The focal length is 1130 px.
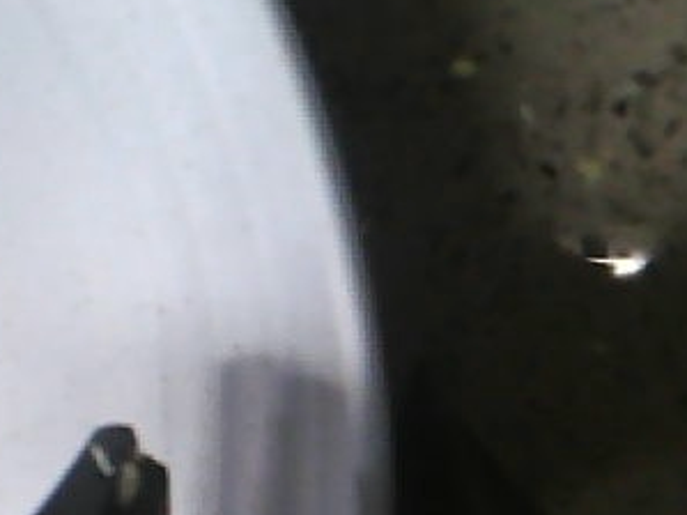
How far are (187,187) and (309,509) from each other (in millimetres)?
37

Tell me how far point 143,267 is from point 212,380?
0.016 metres

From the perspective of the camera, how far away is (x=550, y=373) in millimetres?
123

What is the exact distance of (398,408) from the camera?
0.423ft

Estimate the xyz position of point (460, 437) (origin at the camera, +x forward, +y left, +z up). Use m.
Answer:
(0.108, -0.011, -0.017)

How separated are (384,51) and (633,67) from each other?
2.6 cm

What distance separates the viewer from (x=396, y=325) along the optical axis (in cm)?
12.9

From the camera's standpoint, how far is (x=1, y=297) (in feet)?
0.470

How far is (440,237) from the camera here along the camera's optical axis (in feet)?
0.414

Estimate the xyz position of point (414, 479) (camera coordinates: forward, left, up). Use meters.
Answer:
(0.104, -0.006, -0.020)

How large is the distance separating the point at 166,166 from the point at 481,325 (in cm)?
3.9

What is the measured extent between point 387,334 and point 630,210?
0.030m

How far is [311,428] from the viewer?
115 mm

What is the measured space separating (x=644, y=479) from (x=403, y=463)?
0.029 m

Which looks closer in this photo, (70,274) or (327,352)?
(327,352)

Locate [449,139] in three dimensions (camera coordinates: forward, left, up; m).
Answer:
(0.124, -0.012, 0.013)

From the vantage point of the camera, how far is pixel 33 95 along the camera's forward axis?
0.137 metres

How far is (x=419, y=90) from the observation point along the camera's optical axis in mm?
125

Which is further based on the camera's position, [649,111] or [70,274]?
[70,274]

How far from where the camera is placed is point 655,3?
116 mm
